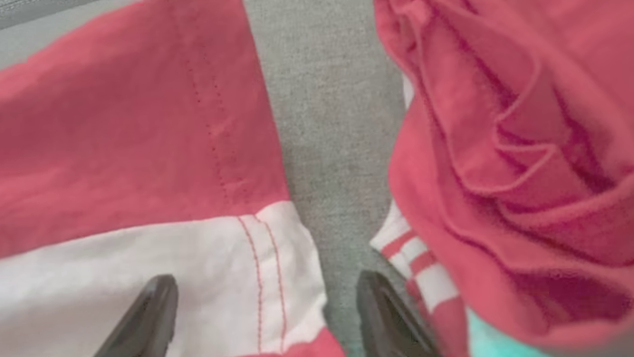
**Tell me the distance between the camera and the point at [98, 307]. [cm] Tell me briefly.**
Roughly 10.2cm from the viewpoint.

**Is the point at [274, 280] less than 7cm away from where the picture was taken? Reply YES or NO.**
NO

**Could you tell me how far apart the point at [274, 280] and the point at [401, 252] really are in cm? Tell me briefly.**
Somewhere around 3.1cm.

**Give the depth of the point at [171, 164] relative to the camera. [cm] Tell me briefly.**
I'd say 12.3cm.

**Depth to the point at [401, 252], please. [cm] Tell me briefly.**
Close to 10.7cm.

**Give me the depth of the point at [198, 352]. [cm] Tell me briefly.**
Estimated at 9.8cm.

**Distance of the point at [97, 100] from the lens in cm? Tell me briefly.**
Depth: 12.1cm.

